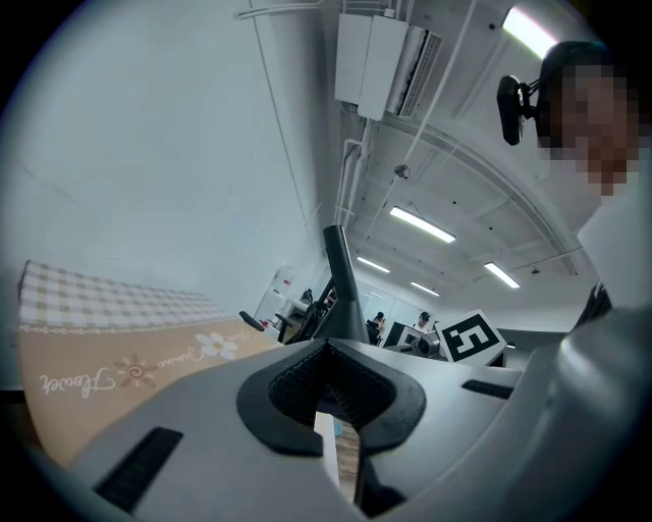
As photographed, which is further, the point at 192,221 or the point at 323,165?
the point at 323,165

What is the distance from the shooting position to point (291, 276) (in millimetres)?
2394

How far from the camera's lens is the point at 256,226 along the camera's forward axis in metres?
1.378

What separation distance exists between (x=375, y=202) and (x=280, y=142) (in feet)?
9.890

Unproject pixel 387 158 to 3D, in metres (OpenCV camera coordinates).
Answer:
(1.097, -1.811, 2.272)

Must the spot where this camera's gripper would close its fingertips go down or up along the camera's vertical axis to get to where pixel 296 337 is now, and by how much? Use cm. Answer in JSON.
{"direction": "down", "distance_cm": 9.6}

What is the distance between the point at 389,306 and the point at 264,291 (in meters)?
4.460

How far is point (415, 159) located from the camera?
2019mm

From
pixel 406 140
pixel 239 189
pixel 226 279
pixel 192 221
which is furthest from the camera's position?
pixel 406 140

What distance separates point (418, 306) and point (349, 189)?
5044 millimetres

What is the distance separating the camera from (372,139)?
156.1cm

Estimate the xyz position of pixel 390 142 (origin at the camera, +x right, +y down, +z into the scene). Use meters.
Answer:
(1.034, -1.884, 1.939)

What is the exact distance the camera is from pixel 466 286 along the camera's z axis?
4.616 metres

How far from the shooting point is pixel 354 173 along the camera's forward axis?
202.0cm

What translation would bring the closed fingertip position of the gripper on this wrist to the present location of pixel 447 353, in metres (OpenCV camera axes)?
(0.122, 0.042, 0.013)

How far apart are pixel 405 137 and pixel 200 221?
8.814 feet

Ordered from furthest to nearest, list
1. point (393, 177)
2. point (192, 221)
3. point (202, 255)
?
point (393, 177) → point (202, 255) → point (192, 221)

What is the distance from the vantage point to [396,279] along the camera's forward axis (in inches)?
209.96

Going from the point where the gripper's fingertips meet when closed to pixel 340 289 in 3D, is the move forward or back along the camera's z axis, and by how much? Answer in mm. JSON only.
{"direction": "forward", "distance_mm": 187}

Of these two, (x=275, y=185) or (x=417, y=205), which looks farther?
(x=417, y=205)

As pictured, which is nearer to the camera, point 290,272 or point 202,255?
point 202,255

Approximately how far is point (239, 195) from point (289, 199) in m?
0.828

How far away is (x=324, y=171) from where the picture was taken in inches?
94.25

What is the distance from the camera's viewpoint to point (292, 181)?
1.643 m

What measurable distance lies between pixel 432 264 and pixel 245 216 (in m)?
5.610

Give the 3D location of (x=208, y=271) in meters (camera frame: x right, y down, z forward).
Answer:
(-0.861, 0.067, 0.988)

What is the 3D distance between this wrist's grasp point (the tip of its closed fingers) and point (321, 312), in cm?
21.3
